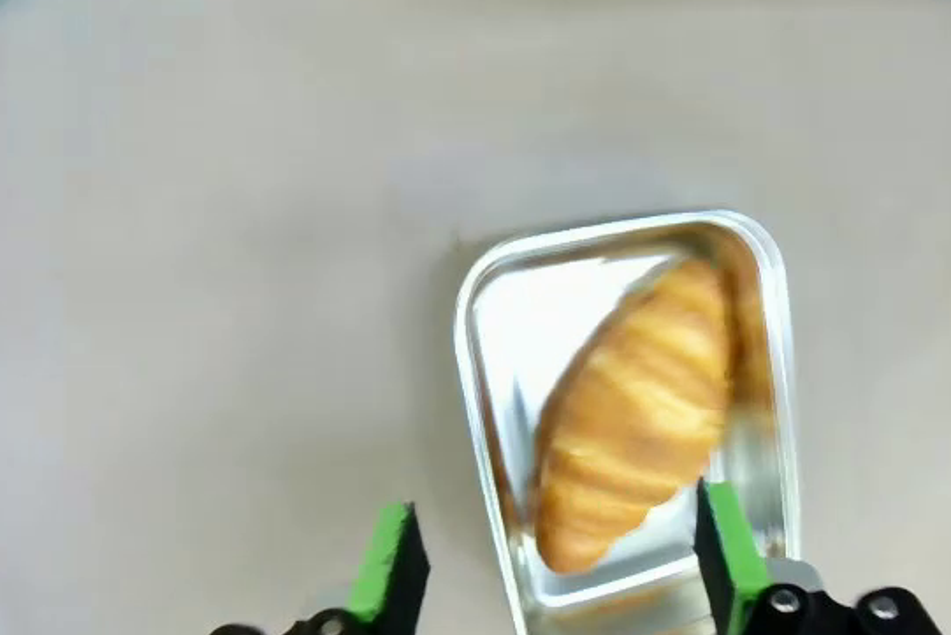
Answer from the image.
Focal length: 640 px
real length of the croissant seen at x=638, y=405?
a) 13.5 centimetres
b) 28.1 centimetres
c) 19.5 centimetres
a) 13.5 centimetres
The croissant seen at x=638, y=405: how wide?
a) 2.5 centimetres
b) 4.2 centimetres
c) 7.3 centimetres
c) 7.3 centimetres
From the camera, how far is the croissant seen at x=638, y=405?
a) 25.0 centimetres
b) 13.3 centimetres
a) 25.0 centimetres
